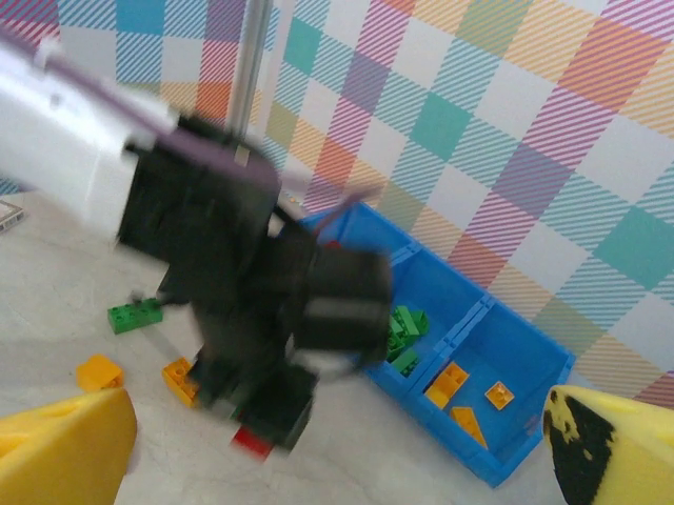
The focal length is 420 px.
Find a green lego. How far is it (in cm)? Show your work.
Pixel: (138, 314)
Endpoints: (132, 302), (139, 328)
Apparent size = √((139 − 132)² + (328 − 302)²) = 27 px
Actual size ≈ 3.6 cm
Distance from the camera = focal length × actual size / apparent size = 420 × 3.6 / 27 = 56.0 cm
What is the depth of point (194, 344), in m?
0.57
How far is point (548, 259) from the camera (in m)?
0.64
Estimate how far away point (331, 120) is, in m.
0.84
